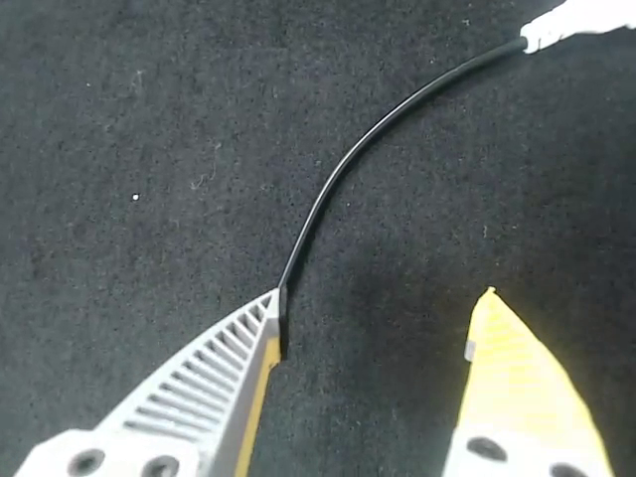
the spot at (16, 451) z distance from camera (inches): 6.6
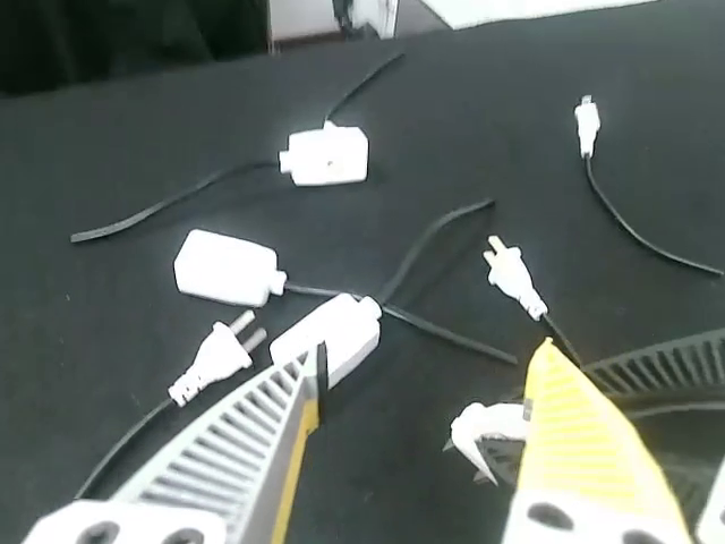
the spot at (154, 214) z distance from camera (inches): 12.5
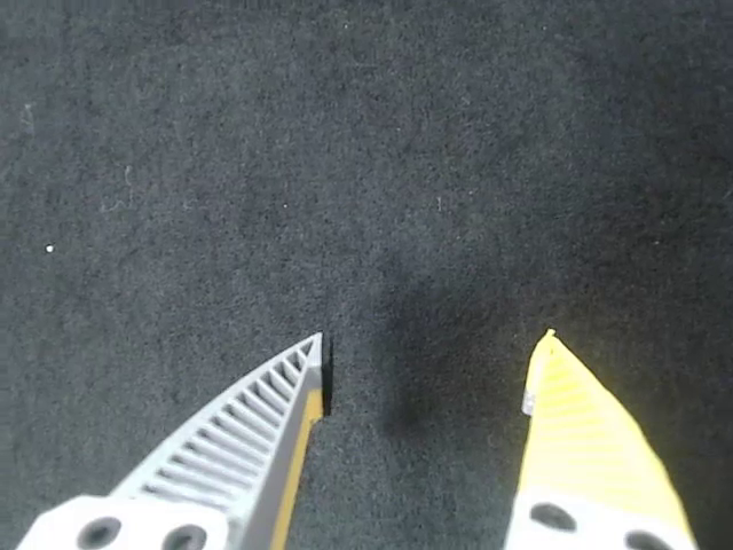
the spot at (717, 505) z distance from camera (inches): 5.2
